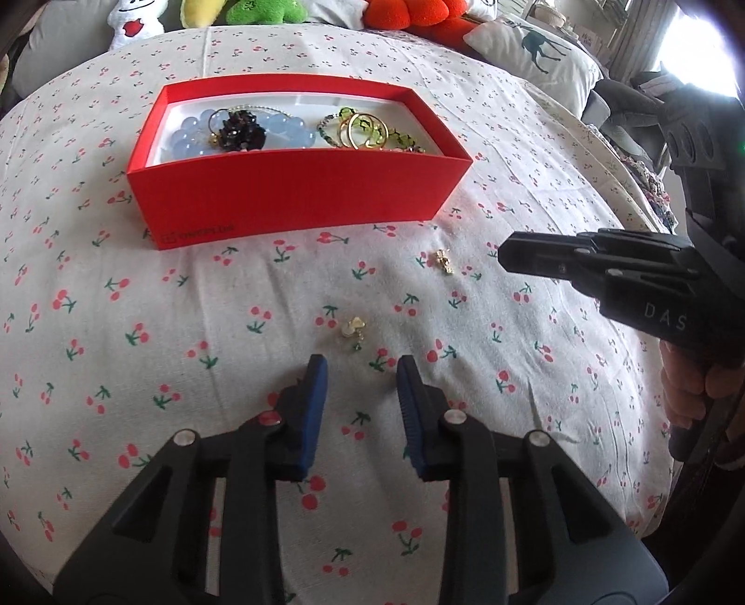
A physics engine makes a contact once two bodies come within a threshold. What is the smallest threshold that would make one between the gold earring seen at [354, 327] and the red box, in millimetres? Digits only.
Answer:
55
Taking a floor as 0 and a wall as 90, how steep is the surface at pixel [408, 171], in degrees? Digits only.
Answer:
89
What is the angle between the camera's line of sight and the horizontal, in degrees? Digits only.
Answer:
58
